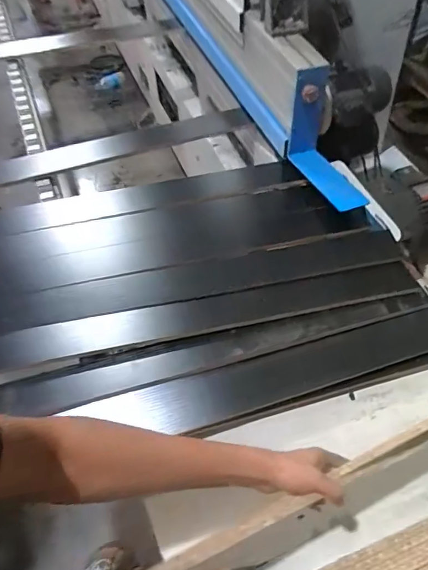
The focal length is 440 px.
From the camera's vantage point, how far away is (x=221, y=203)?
1.05 m

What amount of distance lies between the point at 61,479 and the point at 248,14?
3.686 ft

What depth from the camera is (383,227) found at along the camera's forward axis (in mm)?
987

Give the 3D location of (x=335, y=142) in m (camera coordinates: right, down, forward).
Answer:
(0.349, -0.403, 1.243)

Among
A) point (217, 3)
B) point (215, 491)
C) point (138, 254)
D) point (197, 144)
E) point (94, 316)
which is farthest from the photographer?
point (197, 144)

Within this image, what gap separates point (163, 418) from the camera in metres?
0.77

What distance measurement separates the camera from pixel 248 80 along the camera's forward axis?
134.2 cm

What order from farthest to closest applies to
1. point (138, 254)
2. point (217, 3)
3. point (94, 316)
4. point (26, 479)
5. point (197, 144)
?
point (197, 144), point (217, 3), point (138, 254), point (94, 316), point (26, 479)

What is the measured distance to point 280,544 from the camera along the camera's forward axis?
2.237ft

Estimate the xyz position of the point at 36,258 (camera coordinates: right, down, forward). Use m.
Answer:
(-0.372, -0.053, 0.985)

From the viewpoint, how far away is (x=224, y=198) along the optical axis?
105.7cm

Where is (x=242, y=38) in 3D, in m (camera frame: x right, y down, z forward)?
(0.081, -0.664, 1.222)

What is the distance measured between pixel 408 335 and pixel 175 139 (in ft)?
2.63

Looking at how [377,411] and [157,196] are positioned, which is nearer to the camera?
[377,411]

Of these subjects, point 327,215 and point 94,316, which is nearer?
point 94,316

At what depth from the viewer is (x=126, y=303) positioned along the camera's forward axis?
89.1 cm

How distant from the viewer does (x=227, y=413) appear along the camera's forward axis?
769 millimetres

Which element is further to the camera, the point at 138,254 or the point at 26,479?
the point at 138,254

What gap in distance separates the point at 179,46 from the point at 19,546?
1.75 metres

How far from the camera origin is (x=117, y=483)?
1.700ft

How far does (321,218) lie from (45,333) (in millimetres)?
632

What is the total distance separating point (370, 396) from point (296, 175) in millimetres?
564

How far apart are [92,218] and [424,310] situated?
76.0 centimetres
